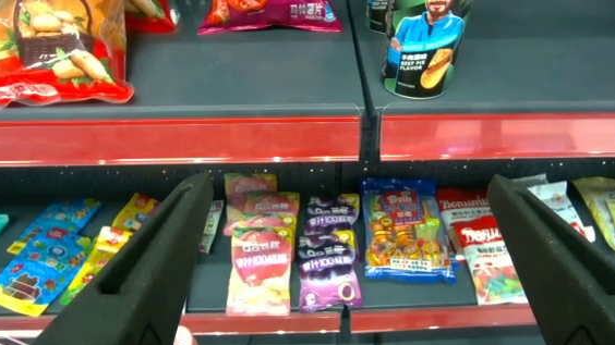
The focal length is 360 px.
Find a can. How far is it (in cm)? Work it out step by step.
Pixel: (429, 21)
Opposite edges: (389, 44), (456, 50)
Apparent span = √((456 − 389)² + (50 − 44)²) = 67 px
Real span ≈ 5.7 cm
Distance = focal length × real span ÷ apparent span = 360 × 5.7 ÷ 67 = 30.6 cm
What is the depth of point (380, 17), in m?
0.418
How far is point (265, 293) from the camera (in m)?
0.637
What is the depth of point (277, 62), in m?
0.381
